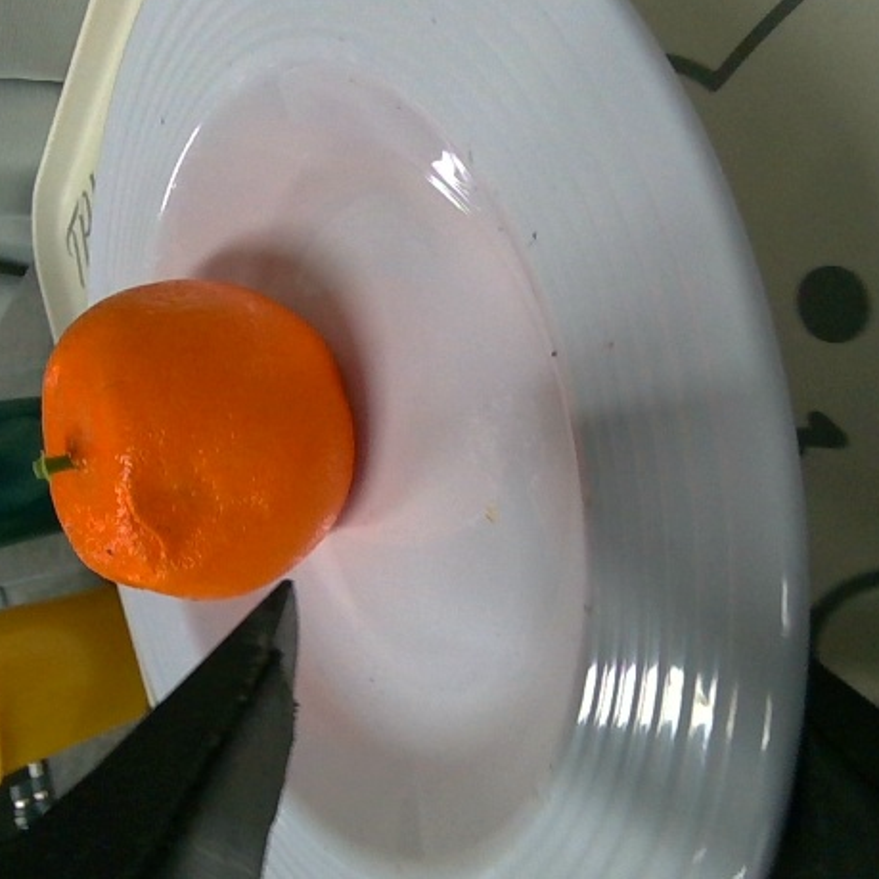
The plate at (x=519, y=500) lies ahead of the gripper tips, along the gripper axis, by 4.2 cm.
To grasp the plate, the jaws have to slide right.
